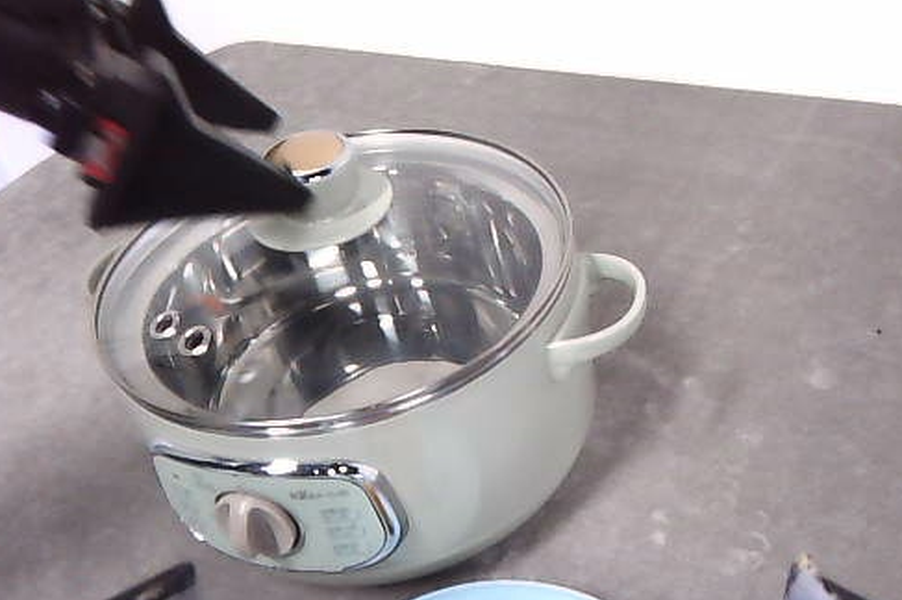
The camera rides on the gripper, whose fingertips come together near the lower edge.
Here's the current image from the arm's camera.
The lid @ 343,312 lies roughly 16 inches from the fingertips.
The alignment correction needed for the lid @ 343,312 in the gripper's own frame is 4 inches left and 2 inches down.
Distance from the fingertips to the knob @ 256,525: 10 inches.
